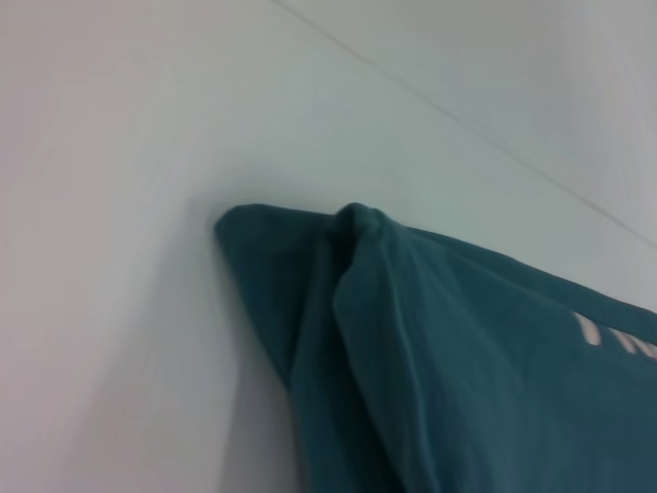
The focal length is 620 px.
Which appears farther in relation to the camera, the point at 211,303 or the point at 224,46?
the point at 224,46

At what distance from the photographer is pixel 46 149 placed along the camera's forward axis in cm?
21.1

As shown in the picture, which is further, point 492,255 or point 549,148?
point 549,148

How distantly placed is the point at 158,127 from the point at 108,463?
0.12 meters

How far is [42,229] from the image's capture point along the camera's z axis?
19.9cm

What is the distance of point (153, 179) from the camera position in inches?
9.12

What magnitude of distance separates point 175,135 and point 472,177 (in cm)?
18.6

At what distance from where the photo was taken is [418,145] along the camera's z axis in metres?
0.34

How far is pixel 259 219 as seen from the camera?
248 millimetres

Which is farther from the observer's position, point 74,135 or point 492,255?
point 492,255

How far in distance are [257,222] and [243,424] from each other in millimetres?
78

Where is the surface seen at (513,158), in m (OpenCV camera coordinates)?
(0.123, -0.059, 0.402)

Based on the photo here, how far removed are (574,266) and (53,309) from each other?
30.9 centimetres

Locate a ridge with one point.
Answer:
(354, 231)

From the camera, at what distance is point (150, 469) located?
0.19m

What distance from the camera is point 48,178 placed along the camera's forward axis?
207mm

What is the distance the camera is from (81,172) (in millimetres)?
215

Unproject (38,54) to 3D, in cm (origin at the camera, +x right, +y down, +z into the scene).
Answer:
(-10.1, -7.0, 22.5)
